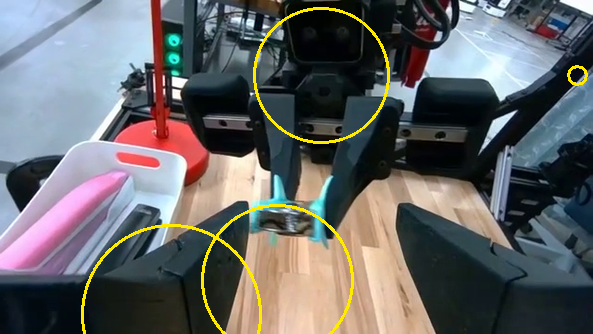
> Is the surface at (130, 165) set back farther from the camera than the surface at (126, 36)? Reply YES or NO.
NO
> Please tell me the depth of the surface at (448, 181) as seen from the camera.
67.4 cm
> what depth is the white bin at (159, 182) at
42.6 cm
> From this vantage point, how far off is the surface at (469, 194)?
65.9 cm
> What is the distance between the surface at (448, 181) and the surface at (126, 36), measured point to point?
280.6 cm
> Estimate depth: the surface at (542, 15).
425.2 cm
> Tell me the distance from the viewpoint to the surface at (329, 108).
19.3 cm
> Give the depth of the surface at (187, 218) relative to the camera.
43.0 cm
